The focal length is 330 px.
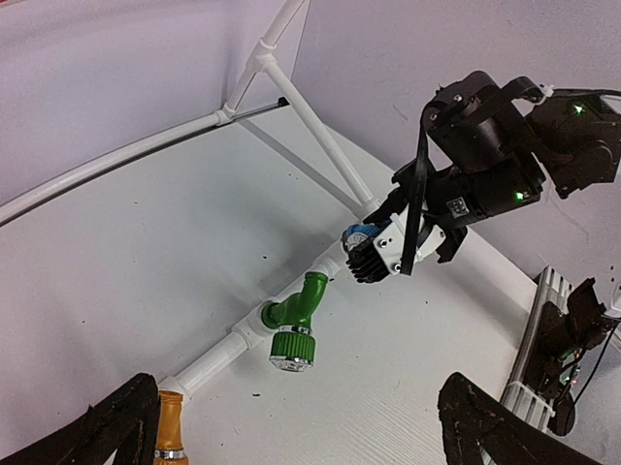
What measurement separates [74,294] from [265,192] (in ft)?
1.115

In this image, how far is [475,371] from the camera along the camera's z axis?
1.303 feet

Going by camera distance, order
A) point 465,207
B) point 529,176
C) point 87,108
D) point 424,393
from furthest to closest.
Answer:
point 87,108 → point 424,393 → point 465,207 → point 529,176

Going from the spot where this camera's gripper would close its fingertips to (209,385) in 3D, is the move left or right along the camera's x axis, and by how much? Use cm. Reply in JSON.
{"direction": "left", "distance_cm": 10.3}

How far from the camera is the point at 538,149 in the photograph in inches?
8.26

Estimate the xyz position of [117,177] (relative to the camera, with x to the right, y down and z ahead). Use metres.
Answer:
(-0.315, -0.084, 0.502)

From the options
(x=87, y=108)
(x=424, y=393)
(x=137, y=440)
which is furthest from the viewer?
(x=87, y=108)

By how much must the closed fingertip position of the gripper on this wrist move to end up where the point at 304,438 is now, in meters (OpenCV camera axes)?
(0.002, 0.176, 0.212)

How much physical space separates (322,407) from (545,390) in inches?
14.04

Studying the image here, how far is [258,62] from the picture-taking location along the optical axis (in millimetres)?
540

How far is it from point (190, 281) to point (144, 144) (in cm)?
30.9

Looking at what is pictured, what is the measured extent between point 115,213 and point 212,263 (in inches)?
7.04

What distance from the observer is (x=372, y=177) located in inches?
25.50

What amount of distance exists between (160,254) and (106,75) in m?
0.311

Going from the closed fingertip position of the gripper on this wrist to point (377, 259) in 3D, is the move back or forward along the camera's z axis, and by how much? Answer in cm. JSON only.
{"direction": "forward", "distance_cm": 18.5}

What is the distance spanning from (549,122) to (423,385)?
13.25 inches

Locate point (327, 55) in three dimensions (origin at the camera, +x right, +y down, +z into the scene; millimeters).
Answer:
(60, -400, 701)

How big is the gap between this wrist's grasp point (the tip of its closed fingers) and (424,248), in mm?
232

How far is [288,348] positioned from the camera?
259 mm

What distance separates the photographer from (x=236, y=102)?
65.1 centimetres

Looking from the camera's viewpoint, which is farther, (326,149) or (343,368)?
(326,149)

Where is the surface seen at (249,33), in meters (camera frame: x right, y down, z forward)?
(-0.108, -0.401, 0.600)

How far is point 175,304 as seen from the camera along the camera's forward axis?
381mm

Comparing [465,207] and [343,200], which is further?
[343,200]

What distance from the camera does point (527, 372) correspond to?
39.1 cm

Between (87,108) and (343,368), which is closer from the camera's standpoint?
(343,368)

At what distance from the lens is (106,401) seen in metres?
0.069
